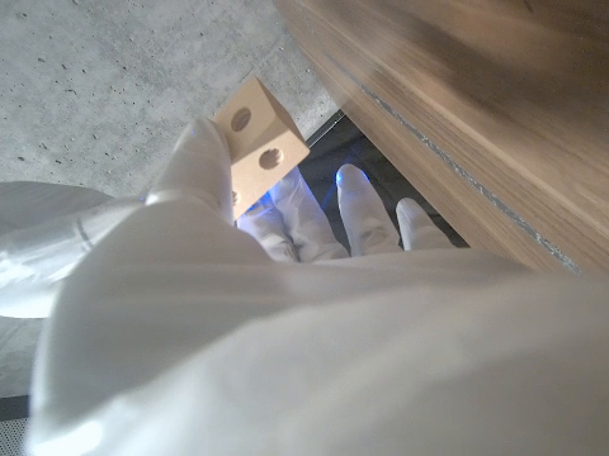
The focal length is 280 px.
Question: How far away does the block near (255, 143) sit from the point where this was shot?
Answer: Approximately 12.2 centimetres

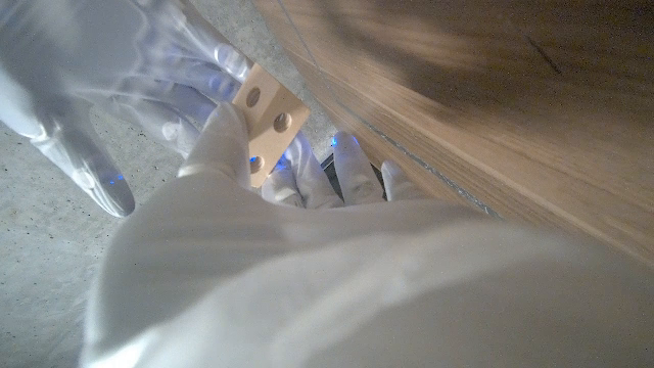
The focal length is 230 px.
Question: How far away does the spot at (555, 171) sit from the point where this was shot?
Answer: Approximately 13.8 centimetres

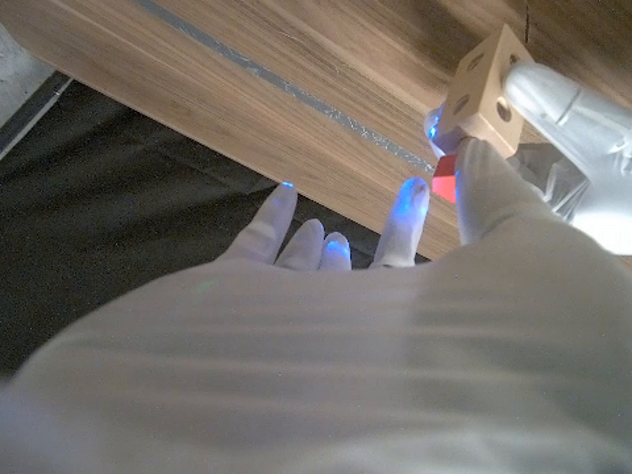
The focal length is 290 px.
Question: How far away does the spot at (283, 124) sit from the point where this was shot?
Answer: Approximately 44.5 centimetres

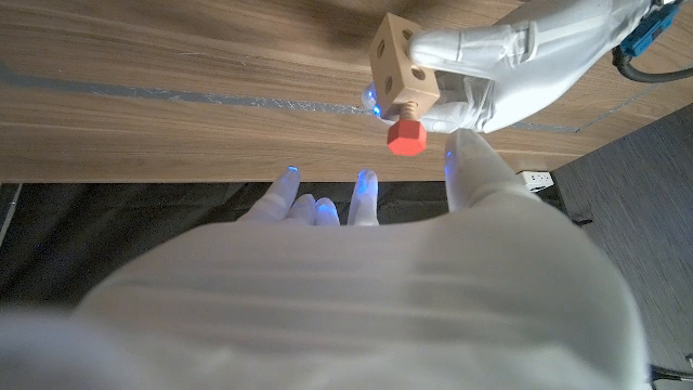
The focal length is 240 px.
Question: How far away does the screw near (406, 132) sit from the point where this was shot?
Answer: Approximately 15.5 centimetres

